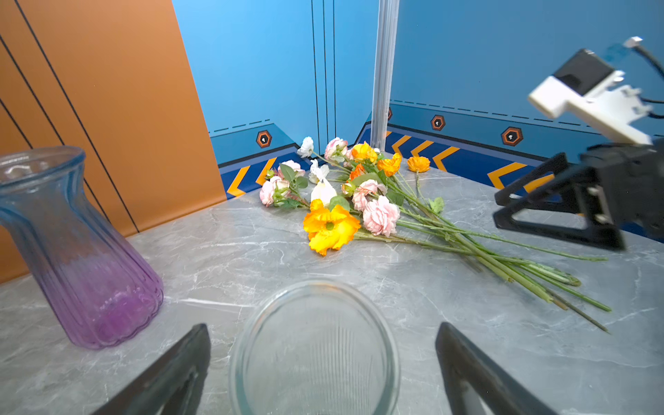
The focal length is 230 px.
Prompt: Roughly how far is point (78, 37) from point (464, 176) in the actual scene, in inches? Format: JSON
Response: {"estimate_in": 35.9}

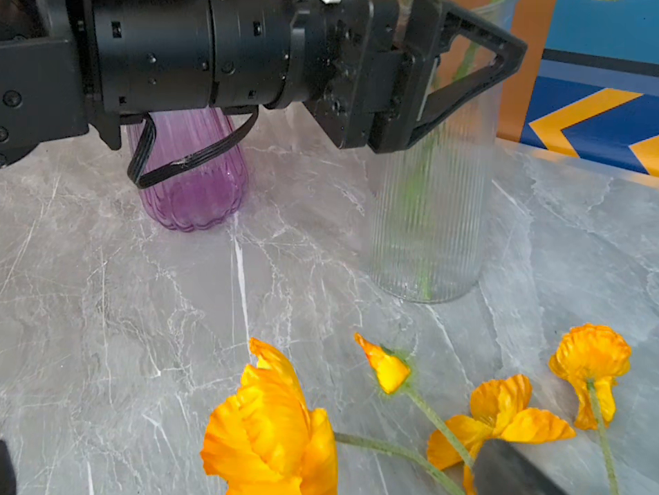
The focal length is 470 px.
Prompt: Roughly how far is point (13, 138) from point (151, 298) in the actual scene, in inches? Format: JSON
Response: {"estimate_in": 9.4}

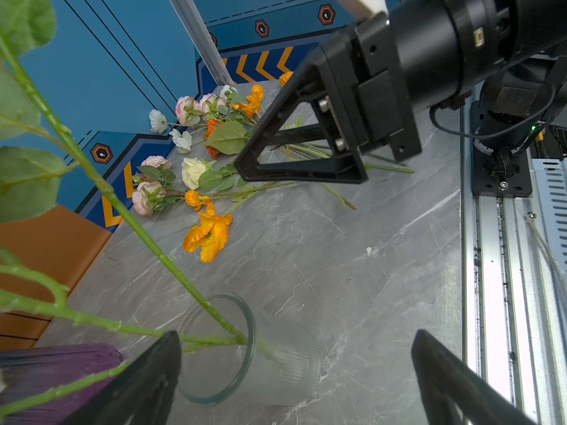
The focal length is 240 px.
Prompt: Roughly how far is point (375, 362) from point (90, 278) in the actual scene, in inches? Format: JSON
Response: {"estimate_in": 23.4}

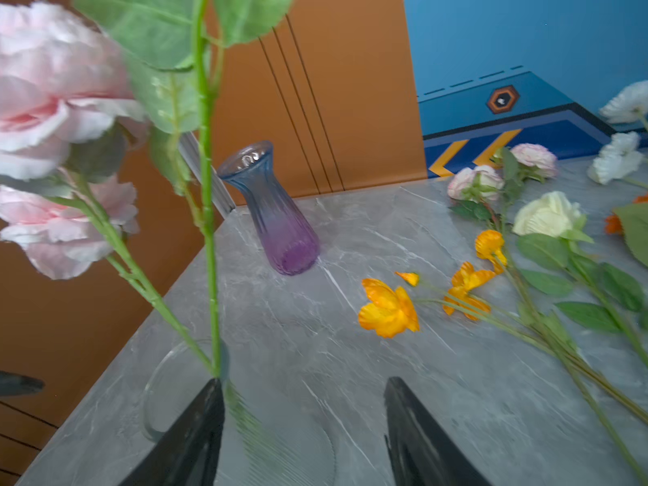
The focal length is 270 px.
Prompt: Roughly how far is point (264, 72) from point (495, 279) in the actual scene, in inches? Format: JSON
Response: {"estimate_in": 22.5}

